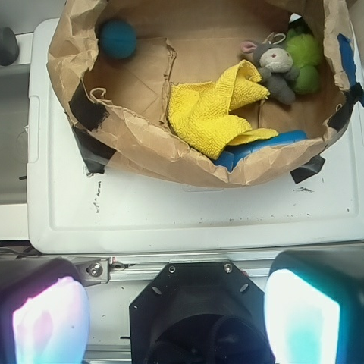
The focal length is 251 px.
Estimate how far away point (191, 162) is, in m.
0.16
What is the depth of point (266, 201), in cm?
27.7
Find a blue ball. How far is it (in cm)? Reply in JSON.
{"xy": [117, 38], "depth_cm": 26.1}
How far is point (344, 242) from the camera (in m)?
0.27
